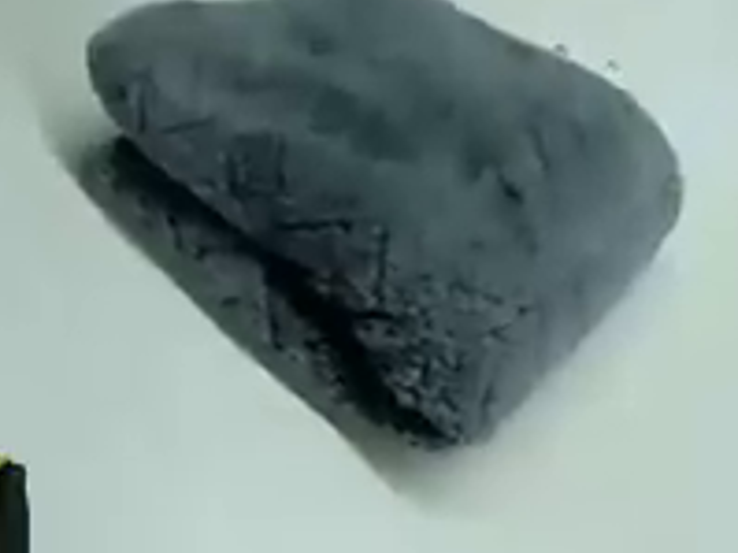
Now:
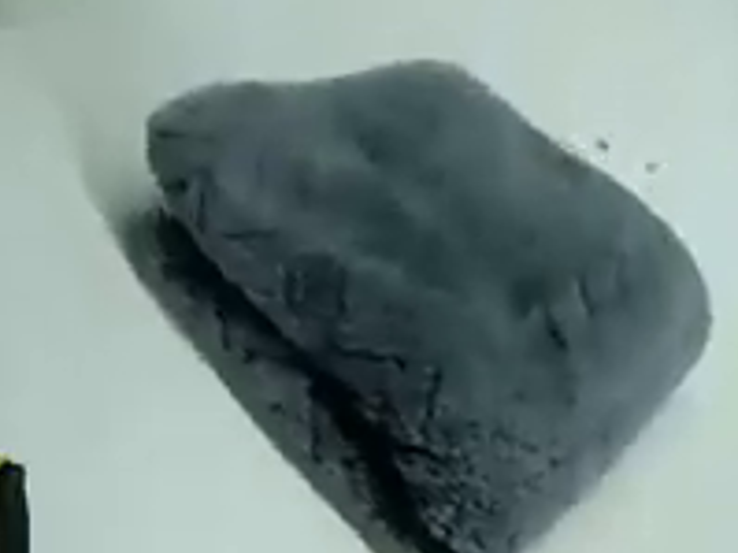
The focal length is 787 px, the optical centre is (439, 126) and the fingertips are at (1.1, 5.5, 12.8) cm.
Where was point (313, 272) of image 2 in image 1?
[253, 155]
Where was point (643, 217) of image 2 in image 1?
[601, 88]
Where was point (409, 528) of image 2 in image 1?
[378, 402]
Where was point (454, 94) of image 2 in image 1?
out of view
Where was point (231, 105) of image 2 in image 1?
[168, 20]
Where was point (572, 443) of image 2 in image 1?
[541, 292]
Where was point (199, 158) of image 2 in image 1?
[138, 65]
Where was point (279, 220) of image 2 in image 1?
[216, 109]
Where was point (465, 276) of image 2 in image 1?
[412, 146]
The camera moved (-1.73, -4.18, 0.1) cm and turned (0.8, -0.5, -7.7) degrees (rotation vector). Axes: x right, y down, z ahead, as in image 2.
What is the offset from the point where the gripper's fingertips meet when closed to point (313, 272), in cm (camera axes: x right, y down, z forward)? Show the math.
In image 1: (253, 155)
Lens distortion: small
Without the rotation = (253, 155) rotated by (-0.8, 0.5, 7.7) degrees = (257, 141)
Parallax in y = 141 - 272 = -131 px
Pixels from centre = 141 - 126 = 15 px
Depth = (focal length · move down - pixels from centre · move ahead) / parallax = (787 · (-4.18) - 15 · 0.1) / (-131) = (-3289.66 - 1.5) / (-131) = -3291.16 / (-131) = 25.1 cm
Right of the camera ≈ -4.1 cm
Down from the camera ≈ 4.8 cm
Offset = (right, down, depth) - fingertips = (-4.1, 4.8, 25.1) - (1.1, 5.5, 12.8) = (-5.2, -0.7, 12.3) cm
Between the fingers? no
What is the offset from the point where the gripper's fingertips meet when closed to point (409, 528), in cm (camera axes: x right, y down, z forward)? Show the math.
In image 1: (378, 402)
Lens distortion: too large to triangulate
Estimated depth ≈ 22.6 cm
Right of the camera ≈ -0.9 cm
Down from the camera ≈ 12.7 cm
Offset = (right, down, depth) - fingertips = (-0.9, 12.7, 22.6) - (1.1, 5.5, 12.8) = (-2.0, 7.2, 9.8) cm
Between the fingers? no
